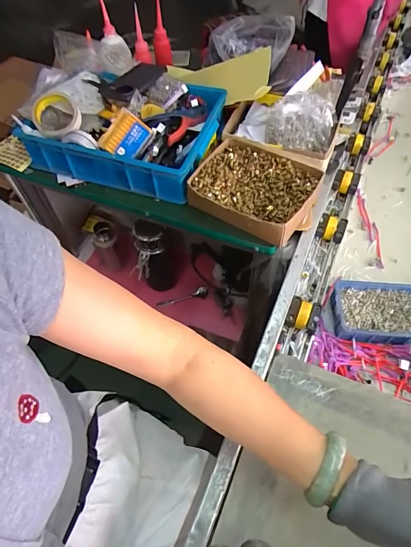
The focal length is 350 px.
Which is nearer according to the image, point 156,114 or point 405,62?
point 156,114

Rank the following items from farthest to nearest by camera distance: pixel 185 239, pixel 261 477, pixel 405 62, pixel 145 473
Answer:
pixel 405 62 → pixel 185 239 → pixel 145 473 → pixel 261 477

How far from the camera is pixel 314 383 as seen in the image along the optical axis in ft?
1.627

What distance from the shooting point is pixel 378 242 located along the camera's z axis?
0.732 metres

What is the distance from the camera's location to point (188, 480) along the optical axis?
516 mm

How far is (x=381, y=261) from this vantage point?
27.23 inches

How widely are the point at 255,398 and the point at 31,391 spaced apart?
20.3 cm

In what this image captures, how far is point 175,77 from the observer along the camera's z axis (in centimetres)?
79.5

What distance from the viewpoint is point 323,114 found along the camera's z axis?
725 mm

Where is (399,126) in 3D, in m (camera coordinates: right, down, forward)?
(0.526, -0.401, 0.960)

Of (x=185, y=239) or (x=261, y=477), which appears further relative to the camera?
(x=185, y=239)

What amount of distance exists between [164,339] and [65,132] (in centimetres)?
54.3

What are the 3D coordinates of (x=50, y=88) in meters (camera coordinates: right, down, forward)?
(-0.334, -0.398, 0.762)

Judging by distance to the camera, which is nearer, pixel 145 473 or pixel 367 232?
pixel 145 473

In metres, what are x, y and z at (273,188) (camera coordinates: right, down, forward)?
(0.129, -0.161, 0.671)

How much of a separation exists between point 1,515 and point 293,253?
528mm

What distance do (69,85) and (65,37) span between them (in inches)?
8.86

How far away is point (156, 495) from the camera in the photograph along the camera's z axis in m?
0.503

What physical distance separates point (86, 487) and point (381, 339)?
1.611ft

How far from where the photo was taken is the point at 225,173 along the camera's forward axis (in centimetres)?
68.2

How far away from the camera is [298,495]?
42.3cm

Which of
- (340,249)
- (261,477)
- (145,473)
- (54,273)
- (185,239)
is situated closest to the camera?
(54,273)

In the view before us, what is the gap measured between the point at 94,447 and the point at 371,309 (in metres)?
0.483
